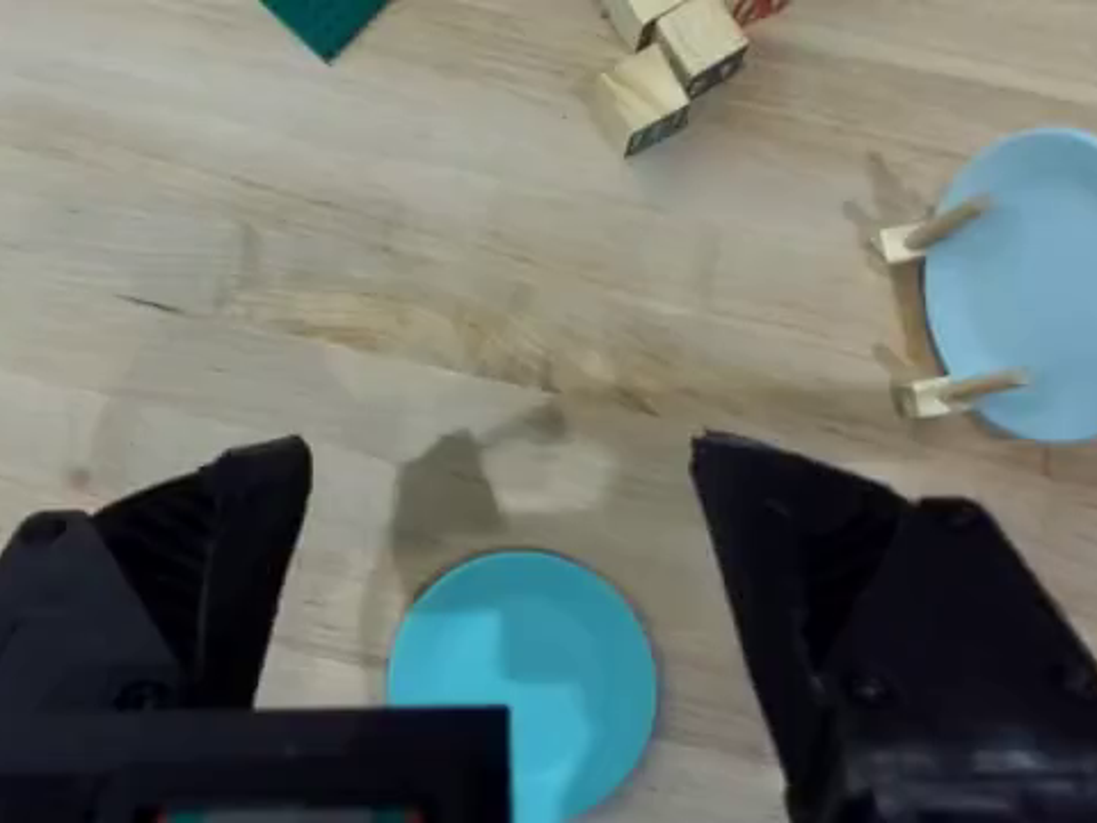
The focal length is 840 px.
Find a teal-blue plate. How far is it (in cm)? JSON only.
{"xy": [522, 664], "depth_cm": 36.0}
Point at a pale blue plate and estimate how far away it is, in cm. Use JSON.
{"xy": [1047, 280], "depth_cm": 30.3}
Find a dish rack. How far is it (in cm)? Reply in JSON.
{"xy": [933, 229], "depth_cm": 33.9}
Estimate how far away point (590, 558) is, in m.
0.368
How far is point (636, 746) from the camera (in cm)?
35.4
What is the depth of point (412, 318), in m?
0.379
